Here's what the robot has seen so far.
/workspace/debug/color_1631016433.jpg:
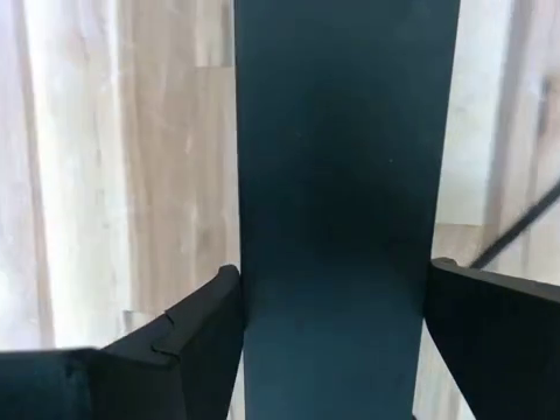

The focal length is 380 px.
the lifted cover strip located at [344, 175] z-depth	4 in.
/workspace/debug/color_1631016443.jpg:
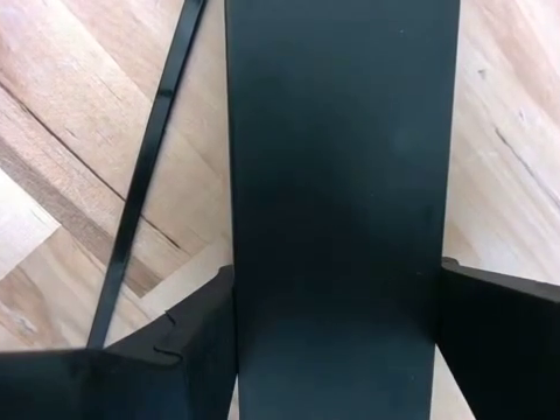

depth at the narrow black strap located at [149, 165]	4 in.
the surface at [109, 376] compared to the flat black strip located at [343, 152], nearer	The surface at [109, 376].
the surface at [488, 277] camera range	3 in.
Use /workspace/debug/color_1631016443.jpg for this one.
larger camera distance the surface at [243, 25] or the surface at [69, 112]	The surface at [69, 112].
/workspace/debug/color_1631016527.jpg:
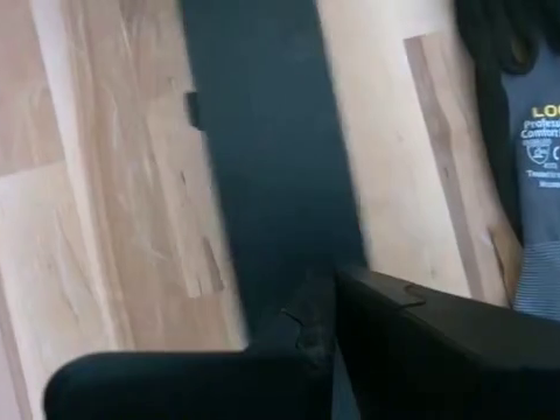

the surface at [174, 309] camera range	7 in.
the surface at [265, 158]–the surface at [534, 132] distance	5 in.
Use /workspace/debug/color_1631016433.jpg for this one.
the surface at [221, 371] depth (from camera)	3 in.
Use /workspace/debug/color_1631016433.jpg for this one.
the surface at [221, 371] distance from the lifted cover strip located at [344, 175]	2 in.
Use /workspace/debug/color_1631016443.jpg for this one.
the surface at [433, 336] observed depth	4 in.
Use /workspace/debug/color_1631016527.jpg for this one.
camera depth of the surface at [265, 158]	7 in.
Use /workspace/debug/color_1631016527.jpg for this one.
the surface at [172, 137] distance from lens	7 in.
